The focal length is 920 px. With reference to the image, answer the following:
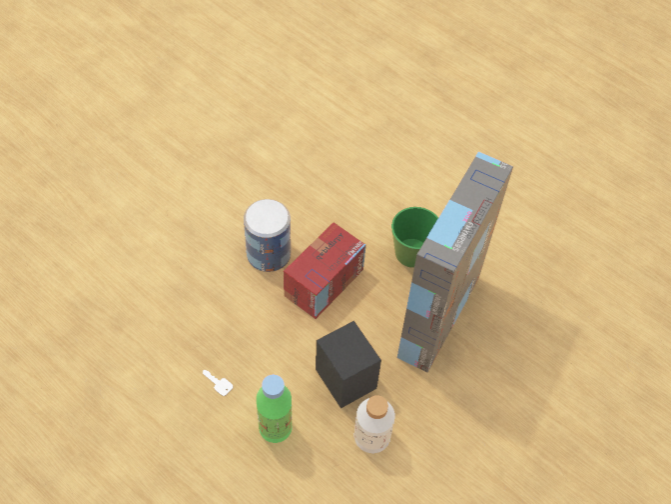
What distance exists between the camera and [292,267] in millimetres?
1440

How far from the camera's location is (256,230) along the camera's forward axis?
1.436 m

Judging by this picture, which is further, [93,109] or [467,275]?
[93,109]

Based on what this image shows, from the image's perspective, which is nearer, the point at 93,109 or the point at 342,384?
the point at 342,384

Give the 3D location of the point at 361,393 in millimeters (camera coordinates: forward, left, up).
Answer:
(1395, -40, -214)

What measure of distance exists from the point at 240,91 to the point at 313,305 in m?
0.506

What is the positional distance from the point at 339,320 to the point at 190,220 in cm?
31.8

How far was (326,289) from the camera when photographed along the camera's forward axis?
56.51 inches

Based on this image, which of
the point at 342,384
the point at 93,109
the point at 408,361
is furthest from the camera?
the point at 93,109

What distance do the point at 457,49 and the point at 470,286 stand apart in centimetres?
57.9

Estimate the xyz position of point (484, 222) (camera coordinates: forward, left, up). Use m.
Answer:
(1.256, -0.204, 0.040)

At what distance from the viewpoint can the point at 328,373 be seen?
137.2 cm

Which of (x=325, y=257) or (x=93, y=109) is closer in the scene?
(x=325, y=257)

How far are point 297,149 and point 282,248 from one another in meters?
0.263

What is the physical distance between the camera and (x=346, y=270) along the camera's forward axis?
57.68 inches

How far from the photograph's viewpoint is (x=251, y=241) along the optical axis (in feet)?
4.795

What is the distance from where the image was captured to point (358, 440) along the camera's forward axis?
1345 millimetres

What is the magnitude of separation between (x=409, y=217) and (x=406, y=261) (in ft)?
0.240

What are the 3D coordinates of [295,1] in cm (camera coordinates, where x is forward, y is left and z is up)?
(188.1, 8.2, 51.0)

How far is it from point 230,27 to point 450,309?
0.816 m

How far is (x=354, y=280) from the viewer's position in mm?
1521

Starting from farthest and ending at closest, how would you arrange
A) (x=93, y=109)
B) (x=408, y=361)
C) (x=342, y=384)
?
(x=93, y=109) > (x=408, y=361) > (x=342, y=384)

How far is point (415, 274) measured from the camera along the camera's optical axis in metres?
1.235
